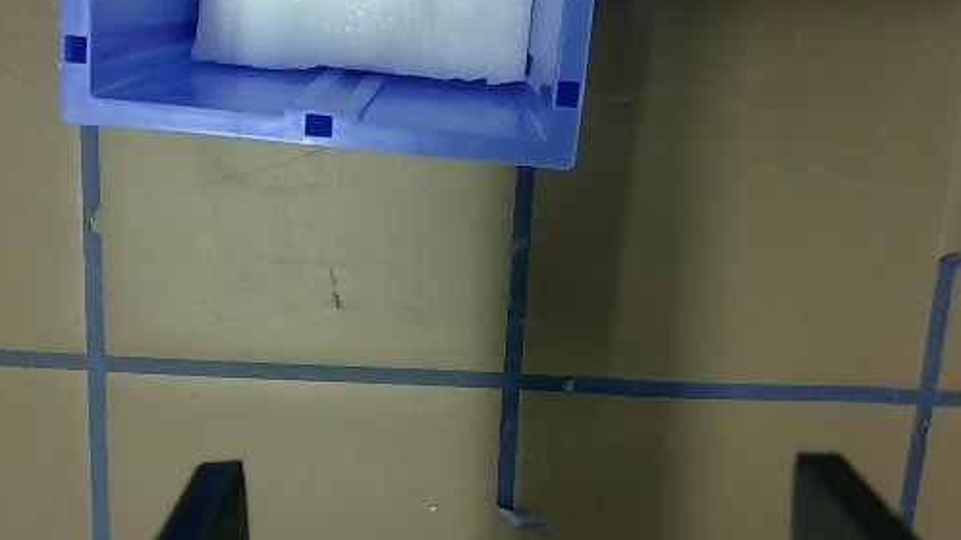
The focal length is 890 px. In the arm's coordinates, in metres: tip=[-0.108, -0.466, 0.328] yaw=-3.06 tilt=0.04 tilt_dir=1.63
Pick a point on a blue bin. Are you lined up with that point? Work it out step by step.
Blue bin: at (132, 74)
Where the gripper would land: (470, 168)
Error right in the picture ≈ -0.146 m
Error up in the picture ≈ 0.062 m
Picture right, in the arm's axes = (cos(yaw), sin(yaw)) = (cos(-3.06), sin(-3.06)) = (-0.997, -0.082)
Picture up, in the arm's axes = (-sin(yaw), cos(yaw)) = (0.082, -0.997)
Move = error right · picture right + error up · picture up = -0.146 · (-0.997, -0.082) + 0.062 · (0.082, -0.997) = (0.151, -0.050) m
Goal = tip + move = (-0.108, -0.466) + (0.151, -0.050) = (0.043, -0.516) m
Length of the move = √(0.151² + (-0.050)²) = 0.159 m
Lined up (within 0.02 m)? 0.159 ≥ 0.02, so no
